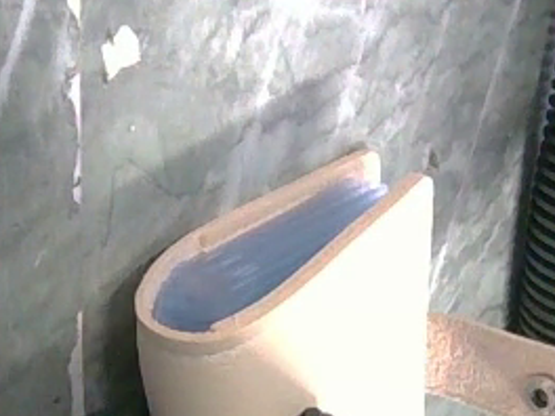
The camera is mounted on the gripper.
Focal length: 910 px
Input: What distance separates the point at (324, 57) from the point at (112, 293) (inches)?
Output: 2.5 in
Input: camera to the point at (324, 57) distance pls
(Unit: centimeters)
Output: 17.4 cm
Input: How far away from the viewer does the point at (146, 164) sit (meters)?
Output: 0.138 m
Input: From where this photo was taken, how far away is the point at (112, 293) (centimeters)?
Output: 13.7 cm
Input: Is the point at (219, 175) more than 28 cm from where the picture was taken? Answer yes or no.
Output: No
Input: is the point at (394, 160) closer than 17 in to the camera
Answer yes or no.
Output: Yes
